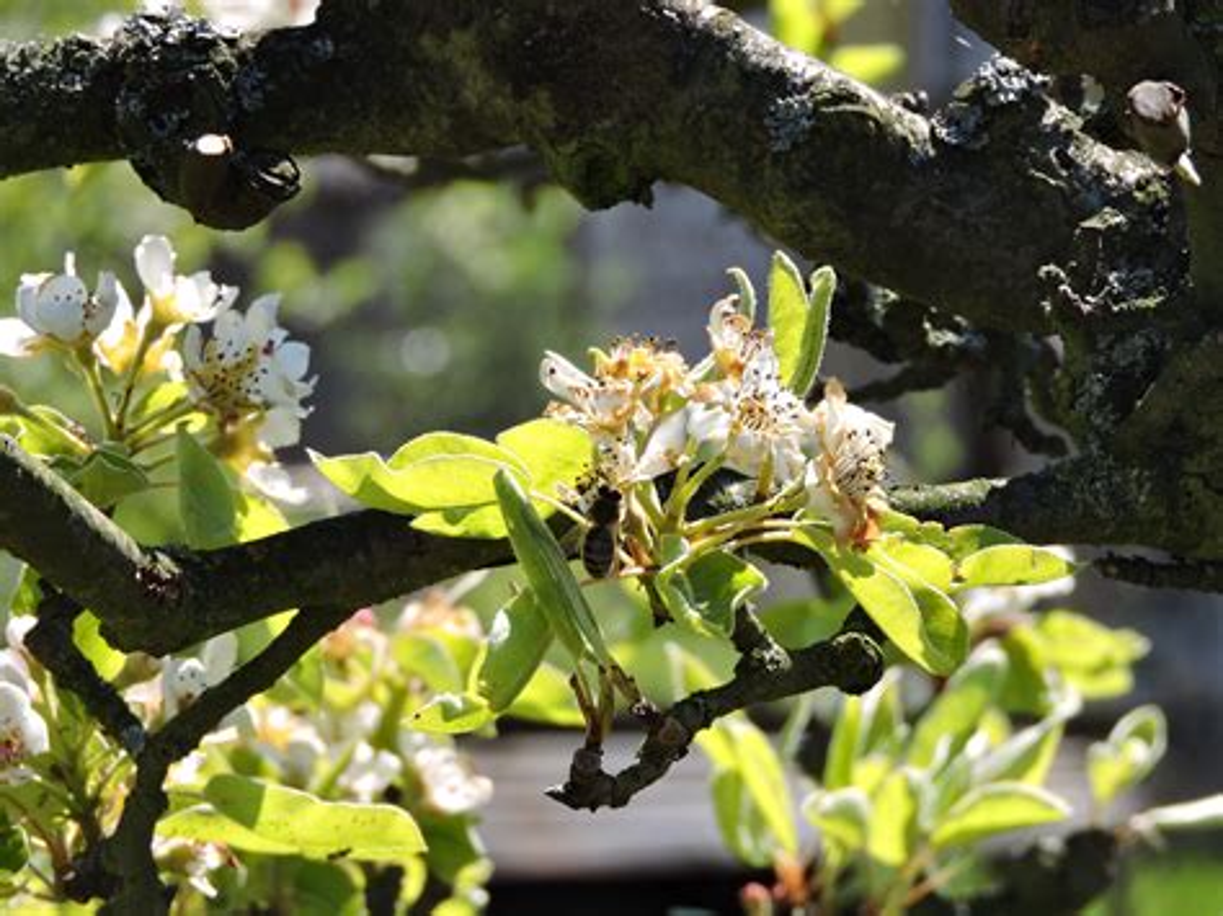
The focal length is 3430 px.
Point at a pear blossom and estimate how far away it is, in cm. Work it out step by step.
Location: (847, 465)
Edges: (839, 383), (855, 543)
Size in pixels = sqrt((855 - 839)^2 + (543 - 383)^2) = 161 px
Actual size: about 3.2 cm
Distance = focal length * actual size / size in pixels = 3430 * 3.2 / 161 = 68.2 cm
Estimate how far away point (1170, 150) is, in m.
0.654
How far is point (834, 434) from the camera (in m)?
0.694
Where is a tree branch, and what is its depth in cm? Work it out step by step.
Location: (715, 703)
Edges: (553, 798), (873, 641)
Size in pixels = sqrt((873 - 553)^2 + (798 - 641)^2) = 356 px
Actual size: about 7.3 cm
Distance = focal length * actual size / size in pixels = 3430 * 7.3 / 356 = 70.3 cm
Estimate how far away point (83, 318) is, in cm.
79.8
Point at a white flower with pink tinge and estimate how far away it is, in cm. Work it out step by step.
Location: (251, 370)
Edges: (212, 326), (300, 432)
Size in pixels = sqrt((300 - 212)^2 + (432 - 326)^2) = 138 px
Actual size: about 3.2 cm
Distance = focal length * actual size / size in pixels = 3430 * 3.2 / 138 = 79.5 cm
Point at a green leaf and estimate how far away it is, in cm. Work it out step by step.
Location: (295, 824)
Edges: (161, 821), (424, 842)
Size in pixels = sqrt((424 - 161)^2 + (842 - 821)^2) = 264 px
Actual size: about 6.0 cm
Distance = focal length * actual size / size in pixels = 3430 * 6.0 / 264 = 78.0 cm
